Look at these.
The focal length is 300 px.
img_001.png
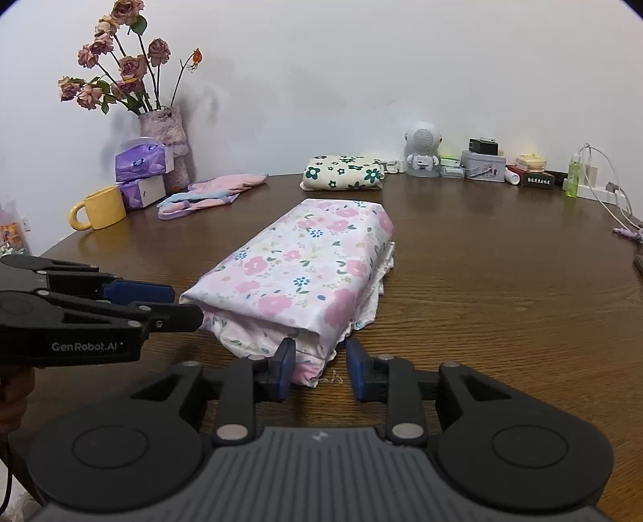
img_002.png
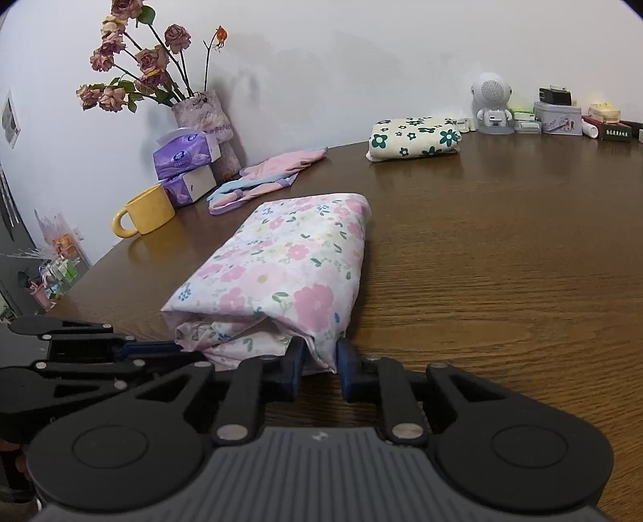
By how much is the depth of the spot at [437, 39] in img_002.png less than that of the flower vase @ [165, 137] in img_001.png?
18.8 centimetres
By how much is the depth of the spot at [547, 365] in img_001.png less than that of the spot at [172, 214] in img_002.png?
41.7 centimetres
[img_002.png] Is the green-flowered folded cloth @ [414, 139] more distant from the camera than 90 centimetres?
no
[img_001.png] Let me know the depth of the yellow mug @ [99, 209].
51.1 centimetres
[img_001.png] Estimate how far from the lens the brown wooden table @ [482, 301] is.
22.6 centimetres
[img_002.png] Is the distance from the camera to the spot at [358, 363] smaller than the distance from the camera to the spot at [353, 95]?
yes
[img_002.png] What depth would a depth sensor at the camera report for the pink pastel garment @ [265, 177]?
52.5 centimetres
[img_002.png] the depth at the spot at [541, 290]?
16.0 centimetres
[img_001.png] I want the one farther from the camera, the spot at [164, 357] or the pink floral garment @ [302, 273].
the spot at [164, 357]
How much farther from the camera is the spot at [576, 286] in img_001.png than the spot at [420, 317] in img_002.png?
4.8 centimetres
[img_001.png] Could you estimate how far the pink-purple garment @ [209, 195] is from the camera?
56.1 centimetres
